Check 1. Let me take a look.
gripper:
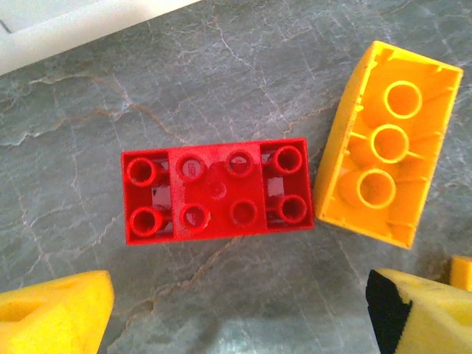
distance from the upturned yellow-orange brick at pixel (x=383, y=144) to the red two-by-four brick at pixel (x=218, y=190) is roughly 5.9 cm
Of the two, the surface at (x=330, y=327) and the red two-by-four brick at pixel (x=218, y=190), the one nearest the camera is the red two-by-four brick at pixel (x=218, y=190).
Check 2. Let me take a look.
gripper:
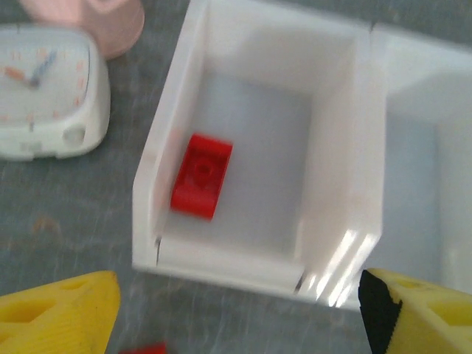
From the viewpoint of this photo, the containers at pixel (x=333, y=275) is 17.3 cm away.
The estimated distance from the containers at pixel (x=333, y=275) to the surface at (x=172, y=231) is 11.4 cm.
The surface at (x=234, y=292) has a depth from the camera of 21.1 cm.
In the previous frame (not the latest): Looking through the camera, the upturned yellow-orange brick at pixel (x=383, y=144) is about 9.9 cm away.
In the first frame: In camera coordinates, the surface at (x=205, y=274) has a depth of 11.5 cm.
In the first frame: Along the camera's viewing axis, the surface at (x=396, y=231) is 9.7 cm out.
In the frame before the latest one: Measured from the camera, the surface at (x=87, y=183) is 11.6 cm away.
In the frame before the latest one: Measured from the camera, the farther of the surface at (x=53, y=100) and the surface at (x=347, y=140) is the surface at (x=53, y=100).
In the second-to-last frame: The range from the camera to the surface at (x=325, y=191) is 9.6 cm.
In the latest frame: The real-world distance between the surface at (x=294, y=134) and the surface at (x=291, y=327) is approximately 15.2 cm.
